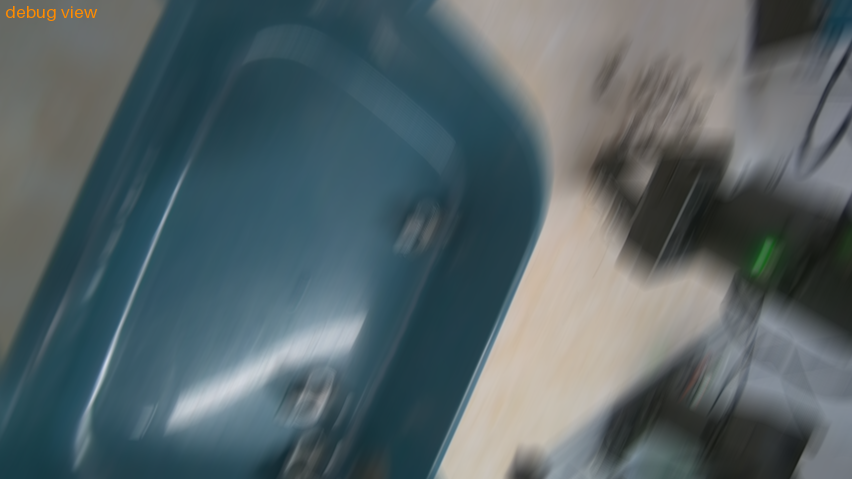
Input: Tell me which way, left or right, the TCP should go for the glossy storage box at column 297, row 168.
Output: left
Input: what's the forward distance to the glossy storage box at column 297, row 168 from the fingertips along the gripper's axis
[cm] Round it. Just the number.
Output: 12
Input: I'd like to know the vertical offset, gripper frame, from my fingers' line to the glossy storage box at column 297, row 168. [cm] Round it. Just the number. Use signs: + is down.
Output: -4
